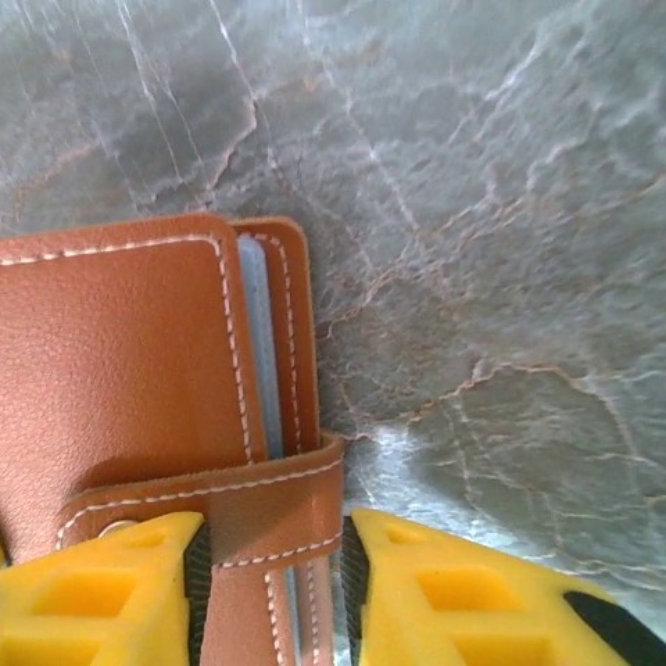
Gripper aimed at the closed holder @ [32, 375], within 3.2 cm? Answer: no
